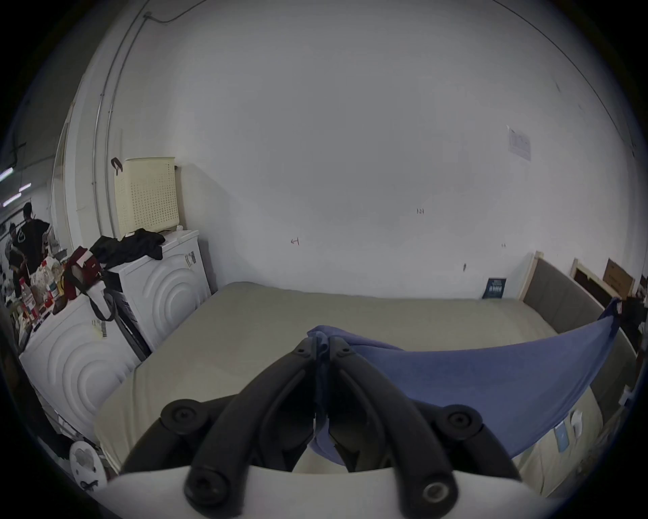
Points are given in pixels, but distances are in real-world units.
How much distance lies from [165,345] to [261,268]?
692 millimetres

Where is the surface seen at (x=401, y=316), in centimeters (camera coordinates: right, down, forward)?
(35.9, 26.0, 82.6)

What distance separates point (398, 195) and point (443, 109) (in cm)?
53.5

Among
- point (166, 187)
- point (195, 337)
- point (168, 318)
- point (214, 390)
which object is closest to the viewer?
point (214, 390)

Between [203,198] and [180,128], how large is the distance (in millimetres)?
562

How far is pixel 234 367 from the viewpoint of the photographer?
0.550m

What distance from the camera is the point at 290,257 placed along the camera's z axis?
1.062m

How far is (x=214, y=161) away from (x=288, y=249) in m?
0.703

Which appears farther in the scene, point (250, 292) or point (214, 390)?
point (250, 292)

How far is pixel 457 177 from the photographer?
75.1cm

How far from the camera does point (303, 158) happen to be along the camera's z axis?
85.0 centimetres

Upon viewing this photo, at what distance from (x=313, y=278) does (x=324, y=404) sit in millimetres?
1000

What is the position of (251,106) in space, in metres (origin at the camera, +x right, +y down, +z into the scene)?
(-0.394, -0.827, 0.763)

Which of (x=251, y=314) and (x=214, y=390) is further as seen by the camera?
(x=251, y=314)

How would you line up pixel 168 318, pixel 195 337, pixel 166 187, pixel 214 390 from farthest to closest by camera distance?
pixel 166 187 → pixel 168 318 → pixel 195 337 → pixel 214 390

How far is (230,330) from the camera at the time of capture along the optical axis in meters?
0.715

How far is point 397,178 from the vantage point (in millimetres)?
817

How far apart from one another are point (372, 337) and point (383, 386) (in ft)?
2.362

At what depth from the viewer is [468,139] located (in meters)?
0.657

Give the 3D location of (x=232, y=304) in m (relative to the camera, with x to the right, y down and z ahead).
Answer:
(-0.463, 0.222, 0.881)

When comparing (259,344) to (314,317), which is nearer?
(259,344)

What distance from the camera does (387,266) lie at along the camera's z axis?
0.989 m

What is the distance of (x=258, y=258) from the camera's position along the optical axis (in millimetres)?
1101
